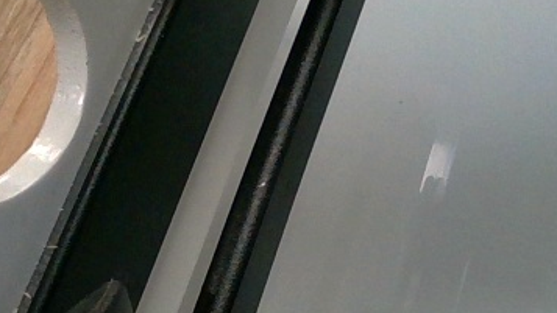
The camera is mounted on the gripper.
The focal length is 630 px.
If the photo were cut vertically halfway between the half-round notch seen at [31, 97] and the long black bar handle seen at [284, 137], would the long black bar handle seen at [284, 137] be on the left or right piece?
Right
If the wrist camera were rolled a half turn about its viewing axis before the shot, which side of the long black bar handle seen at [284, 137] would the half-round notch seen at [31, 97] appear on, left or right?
Right
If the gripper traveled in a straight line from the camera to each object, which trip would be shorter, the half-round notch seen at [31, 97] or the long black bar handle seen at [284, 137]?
The long black bar handle
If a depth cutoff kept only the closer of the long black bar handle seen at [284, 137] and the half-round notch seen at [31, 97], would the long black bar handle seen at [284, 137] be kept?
Yes
